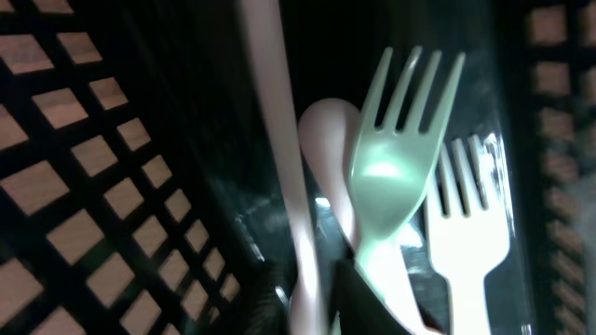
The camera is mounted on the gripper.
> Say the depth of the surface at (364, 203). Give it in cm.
9.2 cm.
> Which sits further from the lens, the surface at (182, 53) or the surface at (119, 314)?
The surface at (182, 53).
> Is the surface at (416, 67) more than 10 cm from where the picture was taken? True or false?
False.
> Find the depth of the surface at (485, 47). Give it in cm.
8.5 cm.
